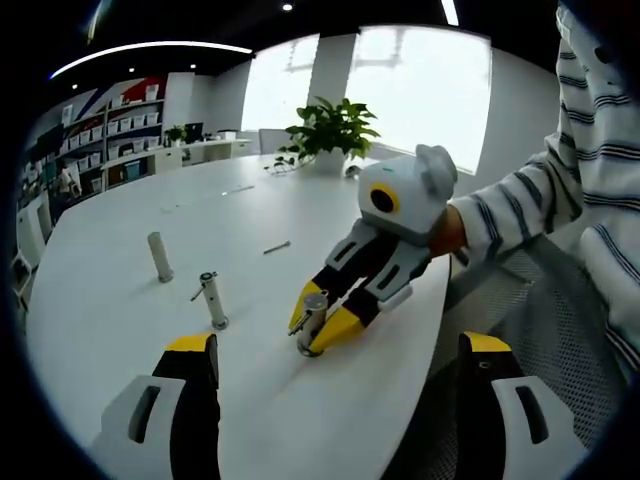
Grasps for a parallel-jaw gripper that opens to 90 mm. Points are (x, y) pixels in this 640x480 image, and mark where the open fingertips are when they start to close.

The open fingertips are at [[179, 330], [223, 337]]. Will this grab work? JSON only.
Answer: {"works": false, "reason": "misses"}

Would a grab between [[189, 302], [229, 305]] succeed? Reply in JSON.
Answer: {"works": true}

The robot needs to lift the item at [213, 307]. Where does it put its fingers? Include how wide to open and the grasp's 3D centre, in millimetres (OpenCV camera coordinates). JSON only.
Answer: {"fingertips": [[194, 290], [232, 318]], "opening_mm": 59, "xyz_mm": [-114, 55, 168]}

